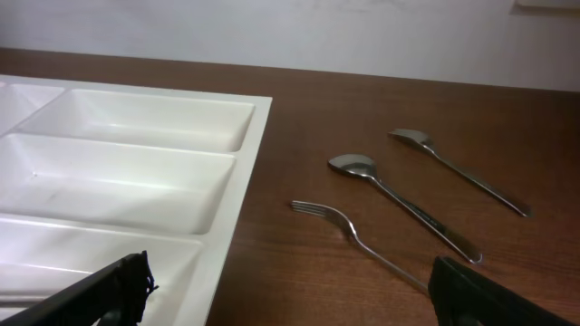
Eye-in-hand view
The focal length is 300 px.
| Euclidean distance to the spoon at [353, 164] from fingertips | 273 mm |
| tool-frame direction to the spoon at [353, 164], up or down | down |
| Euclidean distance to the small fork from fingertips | 216 mm |
